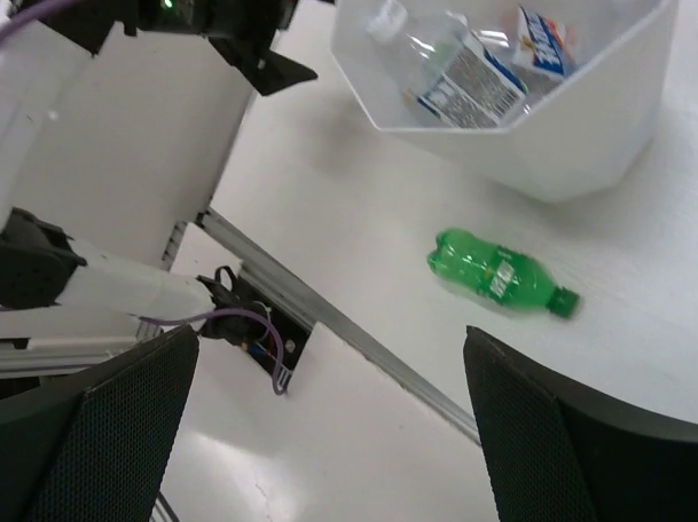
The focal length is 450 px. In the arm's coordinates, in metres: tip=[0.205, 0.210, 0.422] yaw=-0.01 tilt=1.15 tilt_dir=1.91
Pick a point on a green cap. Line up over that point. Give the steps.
Green cap: at (563, 302)
Going straight down, the gripper lands at: (574, 345)
Gap right in the picture ≈ -0.003 m
Gap up in the picture ≈ 0.043 m
Picture right, in the arm's axes = (cos(yaw), sin(yaw)) = (cos(-0.01), sin(-0.01)) = (1.000, -0.010)
Picture up, in the arm's axes = (-sin(yaw), cos(yaw)) = (0.010, 1.000)
Move = gap right × picture right + gap up × picture up = -0.003 × (1.000, -0.010) + 0.043 × (0.010, 1.000) = (-0.003, 0.043) m
Target = tip + move = (0.205, 0.210) + (-0.003, 0.043) = (0.202, 0.253) m
Length of the move = √((-0.003)² + 0.043²) = 0.043 m
Lined up to begin with (within 0.02 m)? 0.043 ≥ 0.02, so no
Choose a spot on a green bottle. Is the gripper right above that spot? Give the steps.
Green bottle: at (500, 274)
Going straight down, the gripper lands at: (574, 345)
Gap right in the picture ≈ -0.056 m
Gap up in the picture ≈ 0.072 m
Picture right, in the arm's axes = (cos(yaw), sin(yaw)) = (cos(-0.01), sin(-0.01)) = (1.000, -0.010)
Picture up, in the arm's axes = (-sin(yaw), cos(yaw)) = (0.010, 1.000)
Move = gap right × picture right + gap up × picture up = -0.056 × (1.000, -0.010) + 0.072 × (0.010, 1.000) = (-0.055, 0.073) m
Target = tip + move = (0.205, 0.210) + (-0.055, 0.073) = (0.150, 0.283) m
Length of the move = √((-0.055)² + 0.073²) = 0.091 m
Lined up (within 0.02 m)? 0.091 ≥ 0.02, so no
